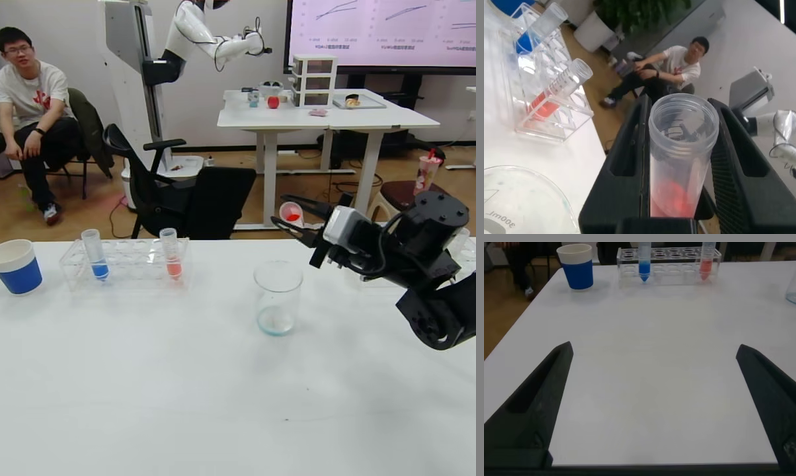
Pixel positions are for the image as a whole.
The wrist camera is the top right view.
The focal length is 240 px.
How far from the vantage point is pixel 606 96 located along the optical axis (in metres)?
2.559

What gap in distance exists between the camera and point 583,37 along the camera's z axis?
9.657 ft

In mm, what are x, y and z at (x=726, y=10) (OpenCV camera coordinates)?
(1341, -1639, 3494)

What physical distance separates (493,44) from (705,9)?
126.62 inches

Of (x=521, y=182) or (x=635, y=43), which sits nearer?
(x=521, y=182)

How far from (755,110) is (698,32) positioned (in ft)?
6.184

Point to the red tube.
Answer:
(679, 161)

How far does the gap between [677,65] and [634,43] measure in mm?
1083

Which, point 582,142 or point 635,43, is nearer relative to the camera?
point 582,142

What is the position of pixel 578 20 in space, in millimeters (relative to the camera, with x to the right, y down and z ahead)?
(-779, -1242, 3072)

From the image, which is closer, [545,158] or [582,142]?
[545,158]

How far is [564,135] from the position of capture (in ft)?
1.290

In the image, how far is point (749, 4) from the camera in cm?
332.3

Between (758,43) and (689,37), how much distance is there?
3.177 ft

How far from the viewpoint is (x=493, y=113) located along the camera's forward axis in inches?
12.53

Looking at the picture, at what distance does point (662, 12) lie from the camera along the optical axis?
2.873 meters

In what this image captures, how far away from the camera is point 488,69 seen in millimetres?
363

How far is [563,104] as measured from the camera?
325 millimetres
